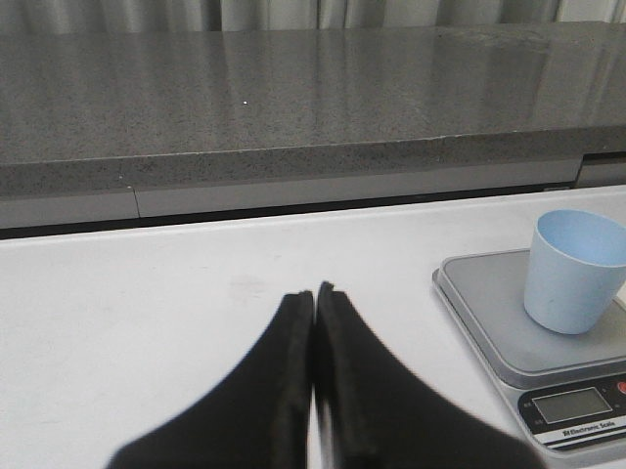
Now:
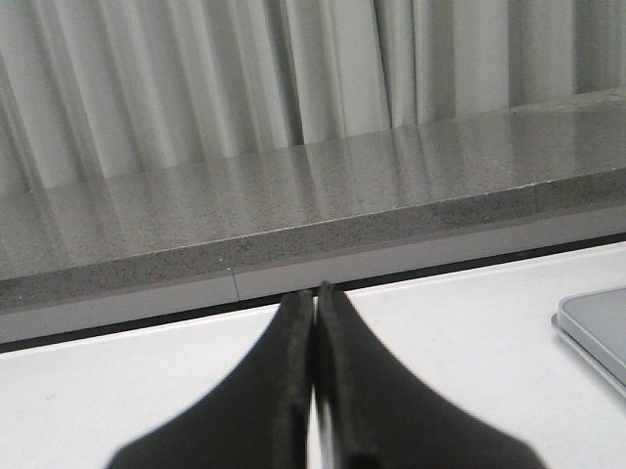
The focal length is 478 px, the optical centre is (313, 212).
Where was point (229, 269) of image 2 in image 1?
[129, 187]
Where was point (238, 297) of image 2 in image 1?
[138, 214]
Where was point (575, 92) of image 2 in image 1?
[499, 19]
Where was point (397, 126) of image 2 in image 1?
[324, 27]
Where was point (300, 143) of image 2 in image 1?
[218, 28]
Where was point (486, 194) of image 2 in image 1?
[398, 142]
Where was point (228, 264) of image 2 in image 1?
[129, 182]
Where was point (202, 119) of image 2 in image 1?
out of view
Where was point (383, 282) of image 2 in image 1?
[288, 213]
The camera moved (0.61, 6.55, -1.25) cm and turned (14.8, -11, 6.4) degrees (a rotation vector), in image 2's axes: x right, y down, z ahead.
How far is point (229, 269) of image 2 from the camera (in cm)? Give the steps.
Match in image 1: (129, 187)
Lens distortion: small
Without the rotation = (129, 187) rotated by (-14.8, 11, -6.4) degrees = (231, 325)
Parallax in y = 325 - 269 = 56 px
Pixels from centre = 325 - 212 = 113 px
Depth = (focal length * move down - pixels from centre * move ahead) / parallax = (478 * 6.55 - 113 * (-1.25)) / 56 = (3130.9 - (-141.25)) / 56 = 3272.15 / 56 = 58.4 cm
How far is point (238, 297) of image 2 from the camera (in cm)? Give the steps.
Match in image 1: (138, 214)
Lens distortion: small
Without the rotation = (138, 214) rotated by (-14.8, 11, -6.4) degrees = (240, 352)
Parallax in y = 352 - 297 = 55 px
Pixels from centre = 352 - 212 = 140 px
Depth = (focal length * move down - pixels from centre * move ahead) / parallax = (478 * 6.55 - 140 * (-1.25)) / 55 = (3130.9 - (-175)) / 55 = 3305.9 / 55 = 60.1 cm
